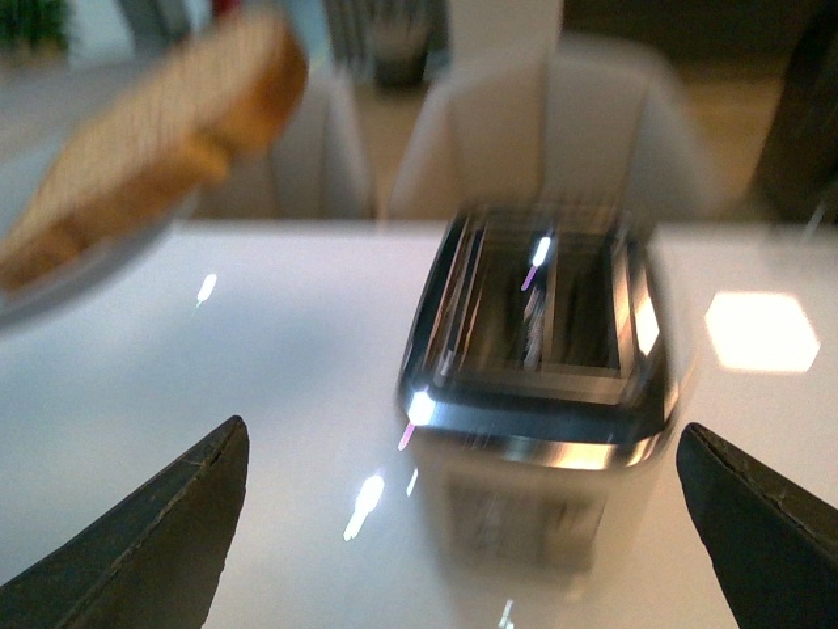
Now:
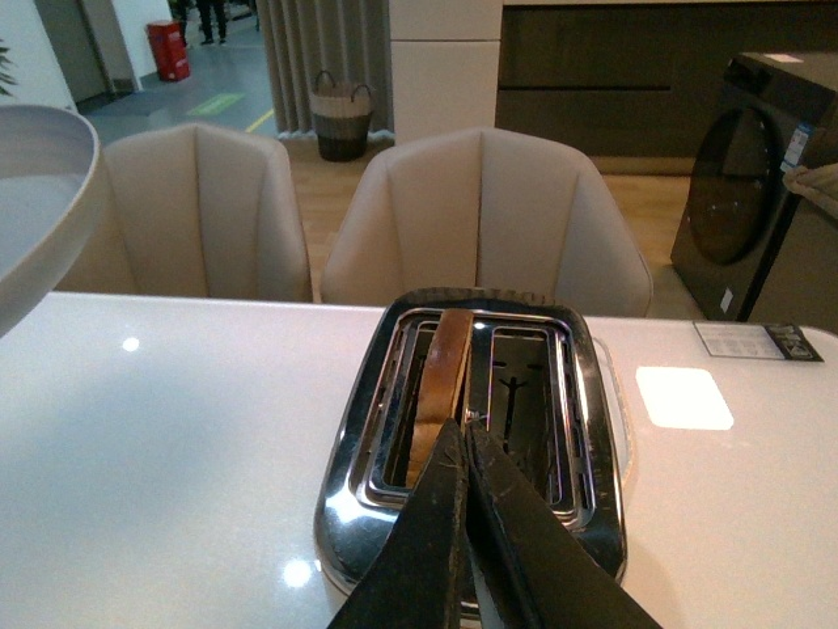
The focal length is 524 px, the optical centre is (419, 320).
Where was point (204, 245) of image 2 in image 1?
[275, 179]
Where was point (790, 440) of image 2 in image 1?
out of view
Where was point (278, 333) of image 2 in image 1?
[349, 257]
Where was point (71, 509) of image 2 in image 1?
[185, 410]
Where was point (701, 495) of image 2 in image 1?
[764, 400]
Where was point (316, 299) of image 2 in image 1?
[383, 225]
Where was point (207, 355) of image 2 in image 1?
[287, 280]
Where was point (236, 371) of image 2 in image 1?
[314, 293]
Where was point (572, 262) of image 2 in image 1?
[640, 177]
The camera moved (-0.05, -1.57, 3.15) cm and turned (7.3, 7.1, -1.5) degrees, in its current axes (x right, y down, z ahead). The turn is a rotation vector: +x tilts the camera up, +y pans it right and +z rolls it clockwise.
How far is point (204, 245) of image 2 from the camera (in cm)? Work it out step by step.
Same point in image 1: (275, 179)
Lens distortion: small
Without the rotation = (275, 179) rotated by (-7.3, -7.1, 1.5) degrees = (210, 240)
Parallax in x = 210 - 204 = 6 px, too small to triangulate
Depth: about 94.4 cm
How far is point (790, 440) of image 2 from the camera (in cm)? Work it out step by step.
Same point in image 1: out of view, so can't triangulate
Depth: about 53.5 cm
